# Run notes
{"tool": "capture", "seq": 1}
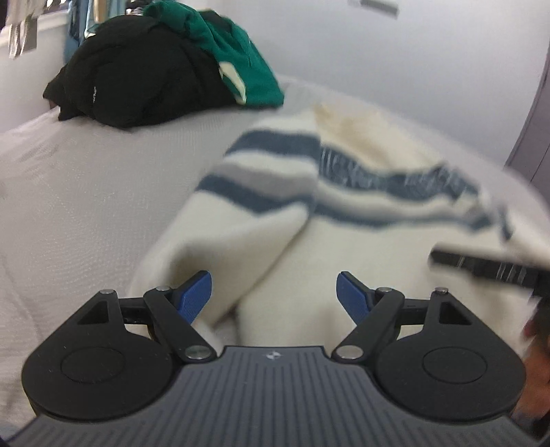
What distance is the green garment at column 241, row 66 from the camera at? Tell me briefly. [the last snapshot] Close to 52.0 cm.
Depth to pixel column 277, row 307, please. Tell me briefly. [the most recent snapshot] Pixel column 277, row 307 sits about 21.3 cm away.
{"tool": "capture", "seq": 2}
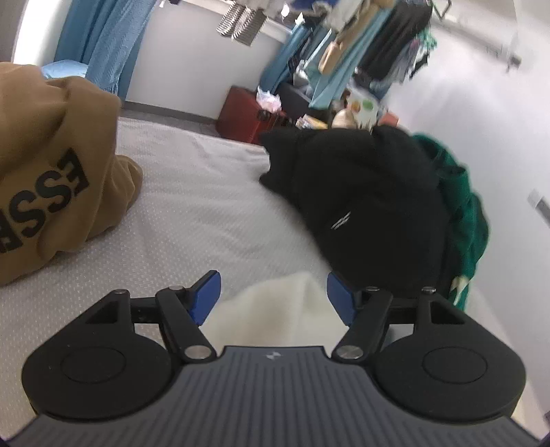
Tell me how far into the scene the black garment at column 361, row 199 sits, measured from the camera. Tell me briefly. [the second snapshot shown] Close to 36.7 cm.
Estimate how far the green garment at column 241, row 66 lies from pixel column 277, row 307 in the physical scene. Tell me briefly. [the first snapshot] Around 54.0 cm, point to point.
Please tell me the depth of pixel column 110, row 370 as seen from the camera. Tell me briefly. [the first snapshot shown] I'd say 4.7 cm.
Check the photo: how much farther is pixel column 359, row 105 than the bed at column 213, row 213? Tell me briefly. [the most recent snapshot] My estimate is 107.5 cm.
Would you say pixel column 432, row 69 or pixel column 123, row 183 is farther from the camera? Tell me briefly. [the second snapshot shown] It would be pixel column 432, row 69.
